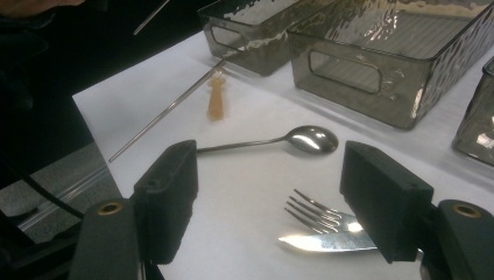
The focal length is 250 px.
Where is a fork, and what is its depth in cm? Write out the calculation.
Pixel: (324, 219)
Endpoints: (288, 202), (352, 231)
Apparent size = √((352 - 288)² + (231 - 202)²) = 70 px
Actual size ≈ 5.4 cm
Depth = focal length · actual size / apparent size = 250 · 5.4 / 70 = 19.3 cm
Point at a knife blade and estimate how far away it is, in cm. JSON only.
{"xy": [345, 242], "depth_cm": 18.1}
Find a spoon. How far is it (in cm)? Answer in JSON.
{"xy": [312, 139], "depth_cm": 25.7}
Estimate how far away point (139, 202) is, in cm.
7.0
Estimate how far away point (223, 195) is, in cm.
23.9
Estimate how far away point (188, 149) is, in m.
0.09
